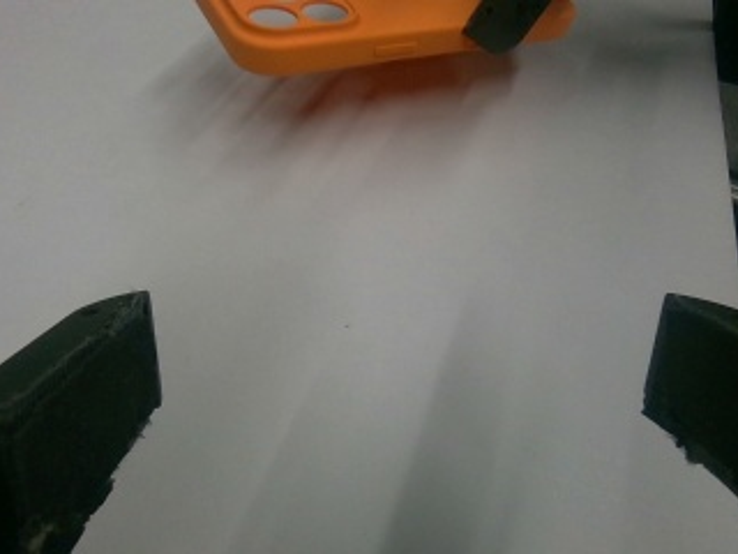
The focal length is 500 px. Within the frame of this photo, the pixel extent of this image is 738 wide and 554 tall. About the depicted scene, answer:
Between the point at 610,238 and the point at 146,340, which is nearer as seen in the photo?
the point at 146,340

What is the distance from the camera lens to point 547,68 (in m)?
0.266

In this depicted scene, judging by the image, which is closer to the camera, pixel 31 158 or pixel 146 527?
pixel 146 527

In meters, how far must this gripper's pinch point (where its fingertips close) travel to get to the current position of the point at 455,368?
0.054

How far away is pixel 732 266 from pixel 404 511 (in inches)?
6.39

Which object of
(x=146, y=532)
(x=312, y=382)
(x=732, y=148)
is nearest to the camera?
(x=146, y=532)

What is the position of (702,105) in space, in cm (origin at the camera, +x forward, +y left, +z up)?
(26.1, -17.3, 8.9)

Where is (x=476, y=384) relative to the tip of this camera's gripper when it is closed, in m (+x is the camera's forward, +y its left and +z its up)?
(0.043, -0.026, -0.026)

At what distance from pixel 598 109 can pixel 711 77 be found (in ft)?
0.279

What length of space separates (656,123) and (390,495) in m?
0.221

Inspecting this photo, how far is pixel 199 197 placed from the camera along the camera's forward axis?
187mm

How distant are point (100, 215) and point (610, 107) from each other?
0.779ft

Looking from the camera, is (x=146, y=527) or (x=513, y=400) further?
(x=513, y=400)

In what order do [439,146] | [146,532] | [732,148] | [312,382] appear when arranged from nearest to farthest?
[146,532]
[312,382]
[439,146]
[732,148]

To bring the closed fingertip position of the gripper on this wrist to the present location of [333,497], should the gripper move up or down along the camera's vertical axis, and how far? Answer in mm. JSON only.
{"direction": "down", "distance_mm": 51}

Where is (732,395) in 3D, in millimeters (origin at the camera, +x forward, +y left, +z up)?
(73, -52, -17)

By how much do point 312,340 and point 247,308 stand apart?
24 millimetres

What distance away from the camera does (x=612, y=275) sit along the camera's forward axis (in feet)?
0.616

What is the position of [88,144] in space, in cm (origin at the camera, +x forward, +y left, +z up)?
(19.7, 11.2, 5.3)

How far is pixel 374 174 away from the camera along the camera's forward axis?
0.205 m

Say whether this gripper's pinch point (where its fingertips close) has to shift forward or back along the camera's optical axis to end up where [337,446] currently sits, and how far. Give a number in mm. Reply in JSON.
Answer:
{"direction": "forward", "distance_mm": 26}

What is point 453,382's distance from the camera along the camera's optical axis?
0.511ft

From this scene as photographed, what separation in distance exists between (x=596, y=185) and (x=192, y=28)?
21.0 cm

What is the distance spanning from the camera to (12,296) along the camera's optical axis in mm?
155

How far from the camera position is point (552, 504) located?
0.453 feet

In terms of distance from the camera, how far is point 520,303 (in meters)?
0.176

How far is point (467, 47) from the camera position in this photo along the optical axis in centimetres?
19.4
